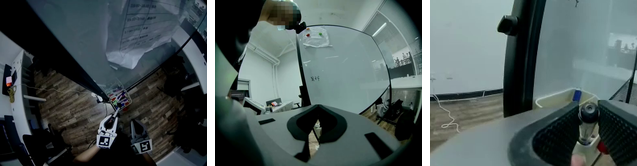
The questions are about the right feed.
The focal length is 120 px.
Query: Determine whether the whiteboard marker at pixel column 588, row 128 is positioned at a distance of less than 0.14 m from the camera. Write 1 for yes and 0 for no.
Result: 1
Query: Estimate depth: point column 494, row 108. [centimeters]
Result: 188.3 cm
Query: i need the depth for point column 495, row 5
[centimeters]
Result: 171.8 cm
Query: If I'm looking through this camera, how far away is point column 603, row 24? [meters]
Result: 0.282 m
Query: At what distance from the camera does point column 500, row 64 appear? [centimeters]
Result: 214.5 cm
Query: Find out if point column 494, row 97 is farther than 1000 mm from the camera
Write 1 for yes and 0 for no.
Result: 1
